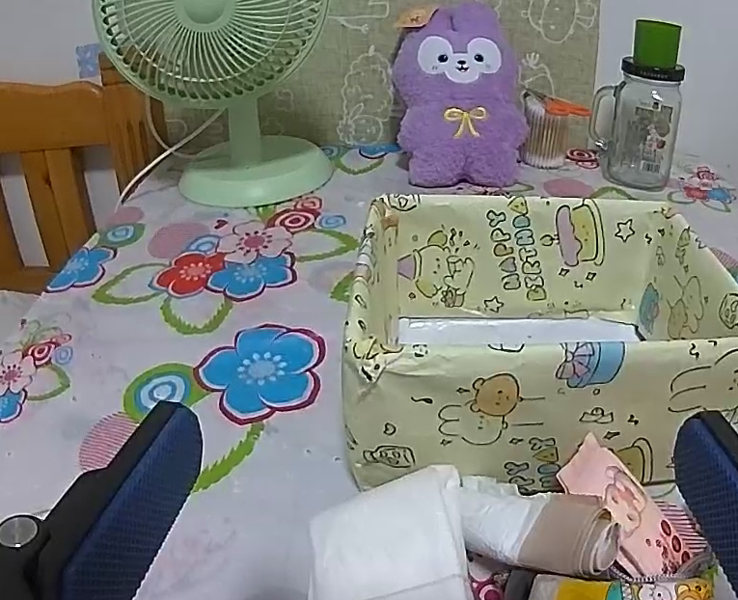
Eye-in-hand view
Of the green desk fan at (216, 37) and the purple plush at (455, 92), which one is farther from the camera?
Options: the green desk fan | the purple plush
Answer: the purple plush
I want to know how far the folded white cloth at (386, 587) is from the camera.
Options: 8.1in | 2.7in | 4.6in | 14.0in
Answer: 8.1in
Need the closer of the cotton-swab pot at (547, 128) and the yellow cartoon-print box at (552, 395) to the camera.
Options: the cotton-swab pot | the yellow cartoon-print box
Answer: the yellow cartoon-print box
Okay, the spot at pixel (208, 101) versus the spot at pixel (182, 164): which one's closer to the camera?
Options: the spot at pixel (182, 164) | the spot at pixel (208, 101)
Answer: the spot at pixel (208, 101)
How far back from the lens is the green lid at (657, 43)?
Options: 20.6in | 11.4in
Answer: 20.6in
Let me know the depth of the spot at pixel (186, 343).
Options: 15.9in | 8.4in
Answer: 15.9in
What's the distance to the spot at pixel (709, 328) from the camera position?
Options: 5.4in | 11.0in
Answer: 11.0in
